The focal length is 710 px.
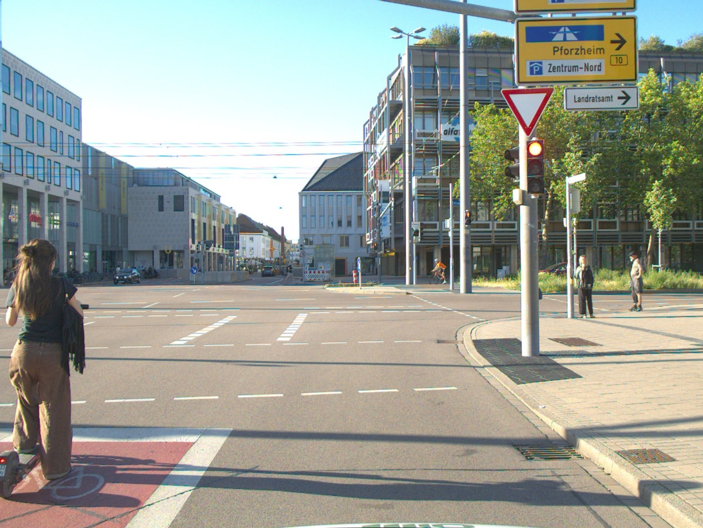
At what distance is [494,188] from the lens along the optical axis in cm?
6107

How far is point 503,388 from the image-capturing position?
8.46 meters

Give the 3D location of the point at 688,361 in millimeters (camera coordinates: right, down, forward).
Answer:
(4719, 1300, 9766)

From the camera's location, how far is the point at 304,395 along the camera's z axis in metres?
8.14

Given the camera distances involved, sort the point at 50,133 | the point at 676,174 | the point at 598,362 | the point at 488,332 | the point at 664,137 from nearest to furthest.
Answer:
the point at 598,362 < the point at 488,332 < the point at 676,174 < the point at 664,137 < the point at 50,133

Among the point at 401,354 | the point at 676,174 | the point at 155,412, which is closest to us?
the point at 155,412

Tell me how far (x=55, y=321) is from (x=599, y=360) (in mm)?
7927

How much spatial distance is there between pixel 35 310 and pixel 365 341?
8.80m

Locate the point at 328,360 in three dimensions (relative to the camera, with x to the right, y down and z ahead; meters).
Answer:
(-0.35, 1.41, 10.88)

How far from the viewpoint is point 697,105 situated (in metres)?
55.2

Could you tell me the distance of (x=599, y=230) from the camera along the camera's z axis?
67.4 meters

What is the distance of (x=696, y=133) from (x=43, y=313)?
6032cm

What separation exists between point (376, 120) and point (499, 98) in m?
66.9

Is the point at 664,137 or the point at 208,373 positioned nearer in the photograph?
the point at 208,373

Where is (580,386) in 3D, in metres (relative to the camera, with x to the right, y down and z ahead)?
(2.72, 1.39, 8.34)

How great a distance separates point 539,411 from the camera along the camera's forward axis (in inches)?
284

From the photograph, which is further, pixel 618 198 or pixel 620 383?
pixel 618 198

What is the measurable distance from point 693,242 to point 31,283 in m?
77.1

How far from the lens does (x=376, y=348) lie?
40.3 ft

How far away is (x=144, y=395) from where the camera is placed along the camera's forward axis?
316 inches

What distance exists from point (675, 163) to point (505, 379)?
176 feet

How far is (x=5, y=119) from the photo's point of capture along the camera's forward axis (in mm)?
68170

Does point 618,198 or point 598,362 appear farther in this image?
point 618,198
